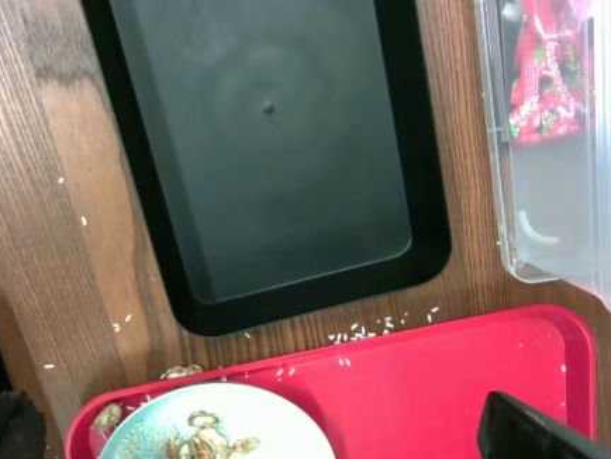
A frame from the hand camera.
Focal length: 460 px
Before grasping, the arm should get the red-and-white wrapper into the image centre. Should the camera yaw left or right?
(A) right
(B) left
A
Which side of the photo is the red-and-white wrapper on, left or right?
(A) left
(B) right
B
